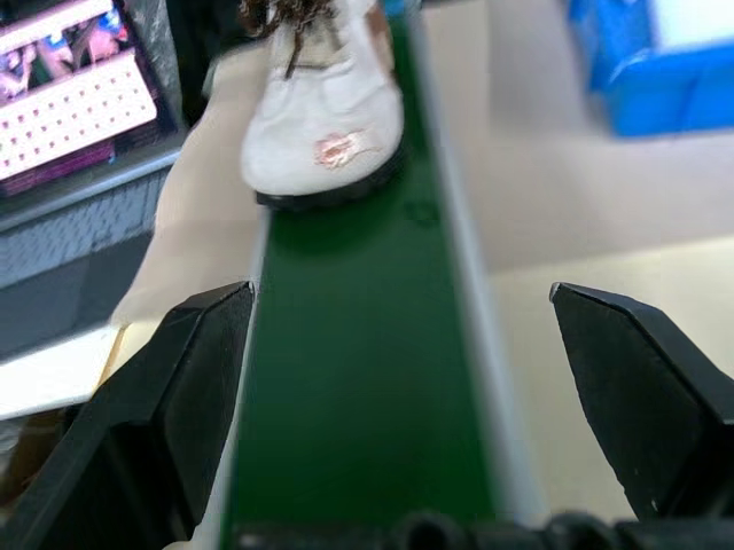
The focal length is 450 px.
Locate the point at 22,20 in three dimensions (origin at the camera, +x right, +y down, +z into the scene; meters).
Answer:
(-0.361, -0.271, 0.469)

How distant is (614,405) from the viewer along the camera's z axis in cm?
8.0

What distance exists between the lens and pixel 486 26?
1.346ft

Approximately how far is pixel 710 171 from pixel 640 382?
24.2cm

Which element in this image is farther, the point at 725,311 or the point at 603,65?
the point at 603,65

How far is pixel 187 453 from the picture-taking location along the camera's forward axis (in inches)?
2.62

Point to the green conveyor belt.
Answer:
(357, 379)

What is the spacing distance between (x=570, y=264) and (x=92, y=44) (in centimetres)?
53.3

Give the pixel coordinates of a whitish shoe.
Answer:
[322,120]

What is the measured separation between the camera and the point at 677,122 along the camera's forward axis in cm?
26.1

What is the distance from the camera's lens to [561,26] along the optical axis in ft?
1.219

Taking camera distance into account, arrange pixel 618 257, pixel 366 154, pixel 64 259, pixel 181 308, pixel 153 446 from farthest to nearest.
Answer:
1. pixel 64 259
2. pixel 618 257
3. pixel 366 154
4. pixel 181 308
5. pixel 153 446

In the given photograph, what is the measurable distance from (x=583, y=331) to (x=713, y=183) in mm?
217

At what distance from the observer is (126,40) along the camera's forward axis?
486 mm

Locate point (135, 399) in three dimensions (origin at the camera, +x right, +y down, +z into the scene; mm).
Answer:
(-32, 17, 62)

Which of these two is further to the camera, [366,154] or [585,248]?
[585,248]

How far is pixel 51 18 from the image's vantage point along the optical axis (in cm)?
47.3

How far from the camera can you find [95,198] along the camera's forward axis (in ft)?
1.577

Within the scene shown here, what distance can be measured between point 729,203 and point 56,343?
0.471 m
